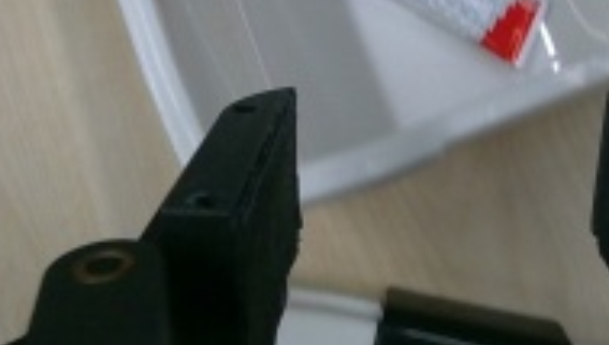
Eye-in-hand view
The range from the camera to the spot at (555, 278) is 26.5 cm.
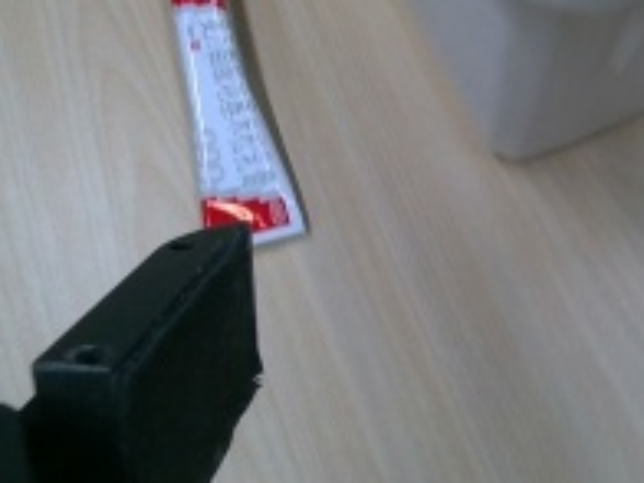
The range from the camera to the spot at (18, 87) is 28.9 cm.
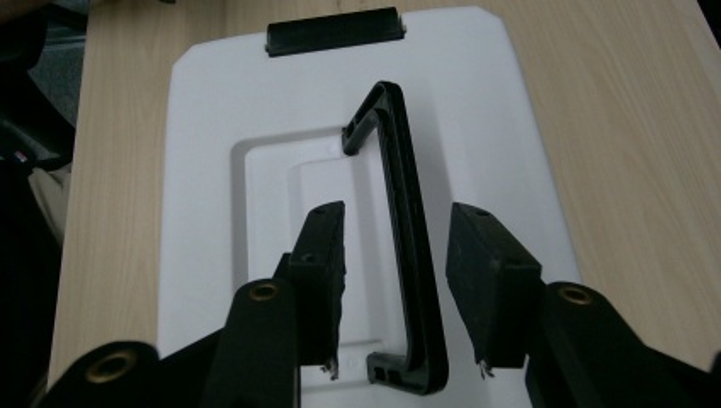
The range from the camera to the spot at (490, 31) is 18.1 cm.
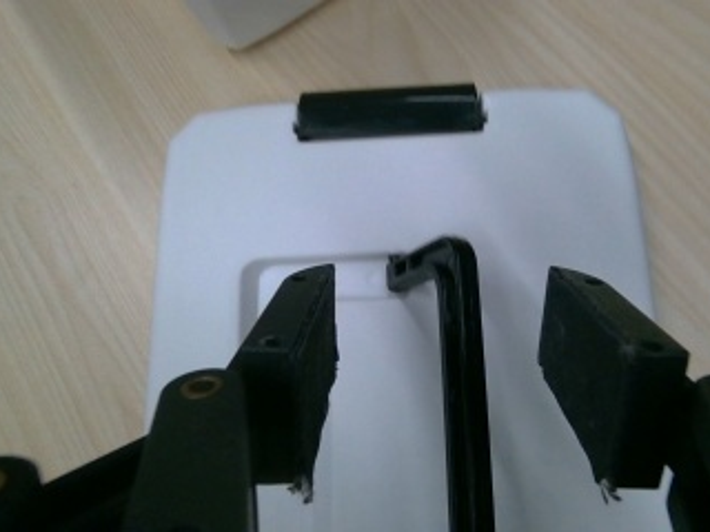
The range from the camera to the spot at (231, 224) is 17.9 cm.
